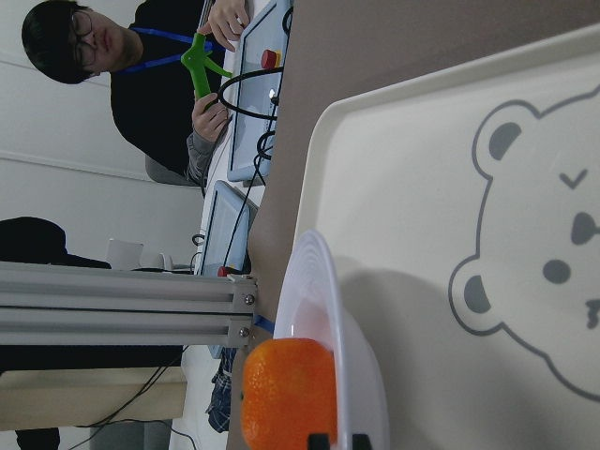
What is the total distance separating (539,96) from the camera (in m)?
0.178

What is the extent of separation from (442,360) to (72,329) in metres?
0.302

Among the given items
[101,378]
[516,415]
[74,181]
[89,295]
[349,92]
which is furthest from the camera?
[74,181]

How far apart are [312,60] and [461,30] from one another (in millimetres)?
178

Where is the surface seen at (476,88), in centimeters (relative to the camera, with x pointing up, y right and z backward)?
(6.5, 8.5, -20.9)

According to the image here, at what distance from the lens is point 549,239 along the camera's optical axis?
16.7 centimetres

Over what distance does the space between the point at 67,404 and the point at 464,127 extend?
105.0 centimetres

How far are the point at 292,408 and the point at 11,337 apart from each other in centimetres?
27.3

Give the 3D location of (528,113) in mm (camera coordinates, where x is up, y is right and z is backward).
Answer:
(46, 95, -182)

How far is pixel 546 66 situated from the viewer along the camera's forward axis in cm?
17.6

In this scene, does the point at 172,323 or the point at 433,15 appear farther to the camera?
the point at 172,323

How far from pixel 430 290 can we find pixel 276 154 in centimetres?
25.2

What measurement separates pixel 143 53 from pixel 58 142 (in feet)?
3.552

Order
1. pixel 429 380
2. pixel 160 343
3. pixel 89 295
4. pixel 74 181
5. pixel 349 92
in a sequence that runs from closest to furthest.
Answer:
1. pixel 429 380
2. pixel 349 92
3. pixel 89 295
4. pixel 160 343
5. pixel 74 181

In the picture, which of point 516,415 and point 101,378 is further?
point 101,378

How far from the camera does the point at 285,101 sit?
0.426m

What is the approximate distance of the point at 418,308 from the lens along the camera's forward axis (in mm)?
227

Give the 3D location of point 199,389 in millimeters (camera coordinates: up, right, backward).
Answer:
(-364, -224, -952)

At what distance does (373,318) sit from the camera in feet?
0.849

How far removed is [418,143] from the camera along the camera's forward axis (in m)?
0.242

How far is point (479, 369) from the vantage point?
0.618 feet

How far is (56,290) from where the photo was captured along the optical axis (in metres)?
0.355

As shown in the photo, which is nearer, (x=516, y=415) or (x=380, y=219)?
(x=516, y=415)
